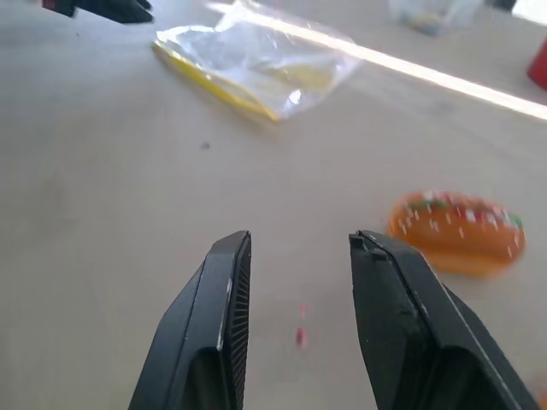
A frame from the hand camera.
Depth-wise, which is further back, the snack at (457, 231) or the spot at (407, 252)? the snack at (457, 231)
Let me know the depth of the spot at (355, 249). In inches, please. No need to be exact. 4 in
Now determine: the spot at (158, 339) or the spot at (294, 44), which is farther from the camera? the spot at (294, 44)
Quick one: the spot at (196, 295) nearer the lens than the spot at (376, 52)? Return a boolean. true
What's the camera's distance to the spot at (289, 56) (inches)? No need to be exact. 15 in
